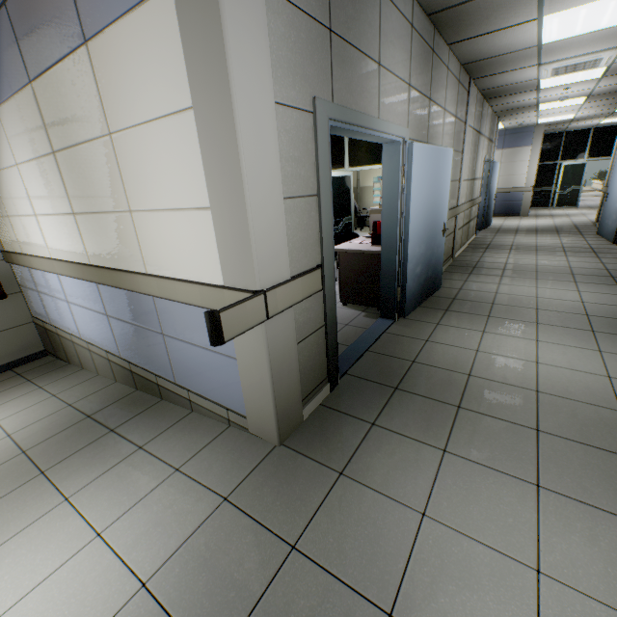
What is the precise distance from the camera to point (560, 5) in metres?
3.26

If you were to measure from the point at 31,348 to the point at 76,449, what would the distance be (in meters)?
3.53

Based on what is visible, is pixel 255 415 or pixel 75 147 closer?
pixel 255 415

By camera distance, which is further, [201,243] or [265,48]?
[201,243]

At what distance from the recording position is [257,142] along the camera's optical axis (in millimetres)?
1573

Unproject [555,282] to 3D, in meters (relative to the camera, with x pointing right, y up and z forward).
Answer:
(3.95, 0.41, 4.93)

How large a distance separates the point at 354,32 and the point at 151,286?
2.36 meters

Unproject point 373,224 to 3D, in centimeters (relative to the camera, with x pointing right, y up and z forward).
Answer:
(87, 113, 414)

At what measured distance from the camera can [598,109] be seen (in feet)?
30.4

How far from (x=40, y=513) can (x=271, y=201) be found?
7.92 feet

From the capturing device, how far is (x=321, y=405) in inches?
100

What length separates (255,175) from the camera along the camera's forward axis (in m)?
1.60

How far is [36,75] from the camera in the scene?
7.79ft

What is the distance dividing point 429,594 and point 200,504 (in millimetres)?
1257

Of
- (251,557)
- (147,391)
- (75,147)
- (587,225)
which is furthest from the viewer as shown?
(587,225)

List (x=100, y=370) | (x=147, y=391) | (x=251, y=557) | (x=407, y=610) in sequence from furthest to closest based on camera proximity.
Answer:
(x=100, y=370) → (x=147, y=391) → (x=251, y=557) → (x=407, y=610)

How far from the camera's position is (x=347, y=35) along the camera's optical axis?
84.0 inches

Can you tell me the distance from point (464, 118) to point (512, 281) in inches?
122

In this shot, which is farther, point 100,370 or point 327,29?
point 100,370

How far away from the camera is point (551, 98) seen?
24.5 feet

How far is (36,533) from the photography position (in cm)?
181

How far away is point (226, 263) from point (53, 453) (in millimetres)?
2266

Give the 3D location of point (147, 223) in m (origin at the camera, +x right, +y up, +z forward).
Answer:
(-1.15, 0.61, 2.21)
